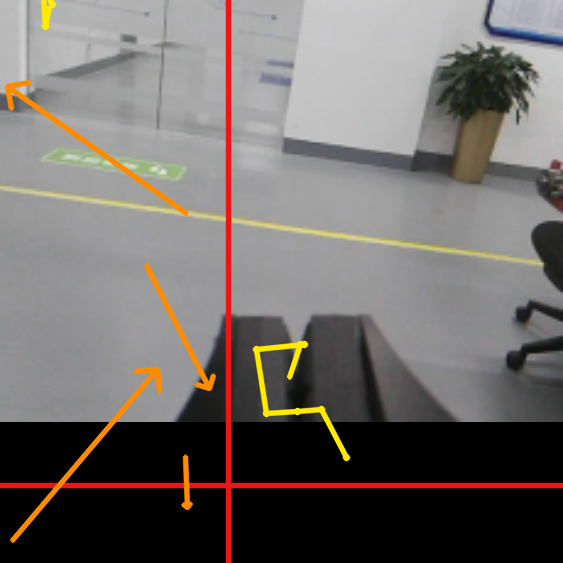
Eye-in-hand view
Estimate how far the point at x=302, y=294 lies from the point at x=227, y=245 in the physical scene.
Roughly 45 centimetres.
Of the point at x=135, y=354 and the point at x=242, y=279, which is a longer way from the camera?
The point at x=242, y=279.
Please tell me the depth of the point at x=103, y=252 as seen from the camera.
Roughly 221 centimetres.
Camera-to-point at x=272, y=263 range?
Roughly 235 centimetres.
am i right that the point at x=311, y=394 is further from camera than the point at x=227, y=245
No.
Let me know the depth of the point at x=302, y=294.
Roughly 214 centimetres.
